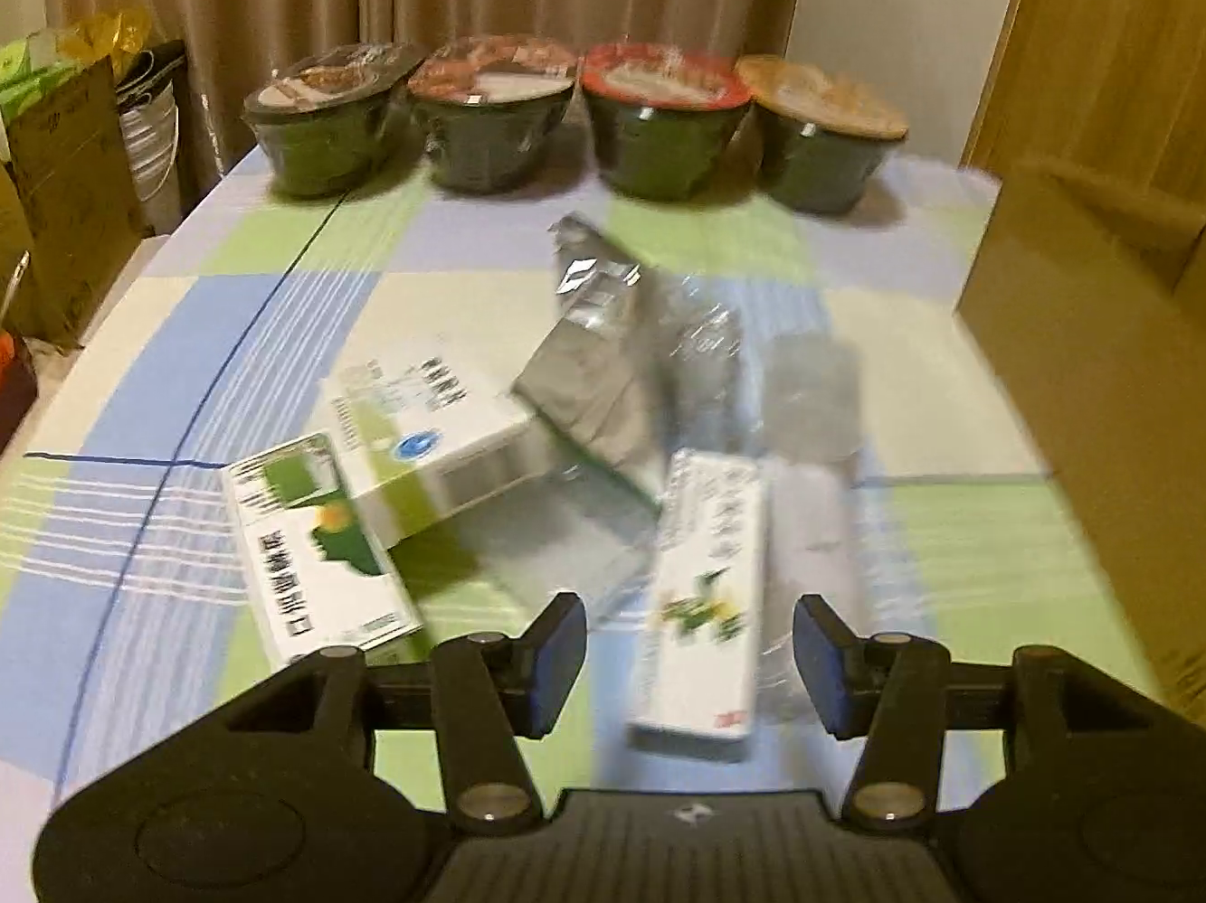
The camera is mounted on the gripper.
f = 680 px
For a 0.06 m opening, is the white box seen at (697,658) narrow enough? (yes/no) Yes
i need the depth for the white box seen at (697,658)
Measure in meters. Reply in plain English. It's about 0.220 m away.
